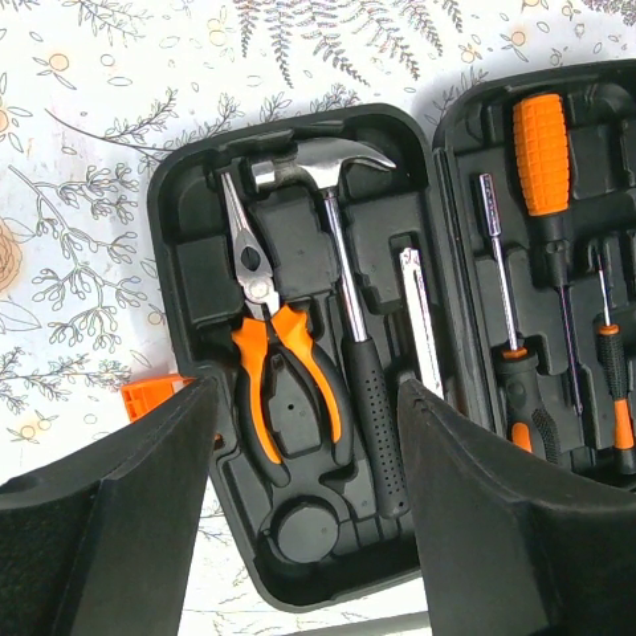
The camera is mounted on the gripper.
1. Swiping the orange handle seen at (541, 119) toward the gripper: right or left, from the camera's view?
Left
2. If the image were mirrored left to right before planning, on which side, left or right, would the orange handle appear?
Left
